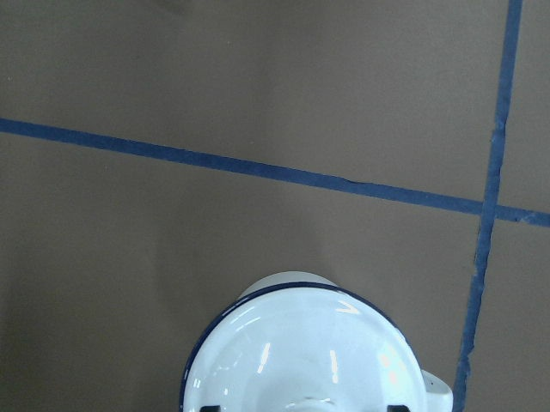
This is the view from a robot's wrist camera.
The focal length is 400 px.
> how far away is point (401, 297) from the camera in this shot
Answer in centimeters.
It's roughly 27.8 centimeters from the lens.
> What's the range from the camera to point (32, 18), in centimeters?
That's 28.5 centimeters.
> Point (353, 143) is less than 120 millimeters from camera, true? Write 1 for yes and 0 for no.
0
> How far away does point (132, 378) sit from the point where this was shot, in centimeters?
Around 27.7 centimeters.
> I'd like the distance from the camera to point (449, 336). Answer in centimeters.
Looks like 27.8 centimeters.
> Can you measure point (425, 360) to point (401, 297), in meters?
Straight line: 0.047 meters.
